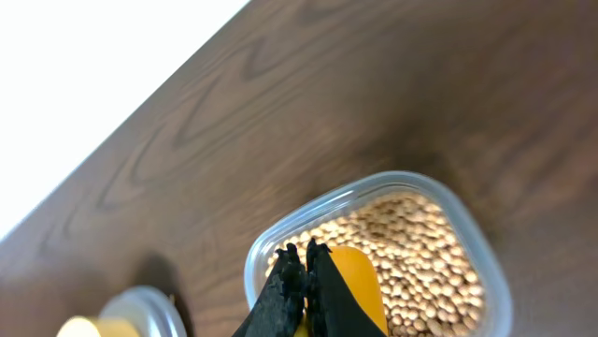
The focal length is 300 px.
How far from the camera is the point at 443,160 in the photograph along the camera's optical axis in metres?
0.239

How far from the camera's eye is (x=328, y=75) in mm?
307

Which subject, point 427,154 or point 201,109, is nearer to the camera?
point 427,154

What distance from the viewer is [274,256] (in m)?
0.233

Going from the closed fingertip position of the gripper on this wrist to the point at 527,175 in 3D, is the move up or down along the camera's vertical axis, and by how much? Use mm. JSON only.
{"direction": "up", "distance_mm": 29}

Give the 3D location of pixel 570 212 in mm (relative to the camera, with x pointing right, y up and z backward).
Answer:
(179, -30, -196)

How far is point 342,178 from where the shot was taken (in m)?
0.281

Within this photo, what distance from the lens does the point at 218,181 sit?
358 mm

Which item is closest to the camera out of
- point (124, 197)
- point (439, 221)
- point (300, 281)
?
point (300, 281)

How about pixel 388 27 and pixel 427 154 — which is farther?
pixel 388 27

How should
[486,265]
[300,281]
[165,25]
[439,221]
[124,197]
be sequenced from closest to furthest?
[300,281], [486,265], [439,221], [165,25], [124,197]

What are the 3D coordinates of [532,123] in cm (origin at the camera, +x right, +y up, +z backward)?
(16.9, 3.1, -21.4)

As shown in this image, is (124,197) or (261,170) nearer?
(261,170)

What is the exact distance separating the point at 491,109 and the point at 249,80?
0.822ft

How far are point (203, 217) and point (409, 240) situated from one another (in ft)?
0.811

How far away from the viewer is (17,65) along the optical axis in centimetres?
34.6

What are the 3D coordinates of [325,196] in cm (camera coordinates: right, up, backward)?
(2.0, -2.0, -20.3)

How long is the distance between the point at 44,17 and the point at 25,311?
535 millimetres

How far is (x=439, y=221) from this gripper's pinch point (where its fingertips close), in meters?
0.124

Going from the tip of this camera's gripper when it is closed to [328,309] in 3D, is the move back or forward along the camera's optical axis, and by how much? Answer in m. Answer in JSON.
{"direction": "back", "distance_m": 0.032}

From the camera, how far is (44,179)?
0.541 m

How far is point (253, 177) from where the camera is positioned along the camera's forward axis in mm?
333

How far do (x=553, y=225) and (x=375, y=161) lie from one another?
0.130 meters

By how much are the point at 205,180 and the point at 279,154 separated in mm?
110

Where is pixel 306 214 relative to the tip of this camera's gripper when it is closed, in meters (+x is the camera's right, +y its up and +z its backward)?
(0.007, 0.001, -0.119)

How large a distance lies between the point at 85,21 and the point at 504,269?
45.8 centimetres

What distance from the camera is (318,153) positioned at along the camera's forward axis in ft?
0.975
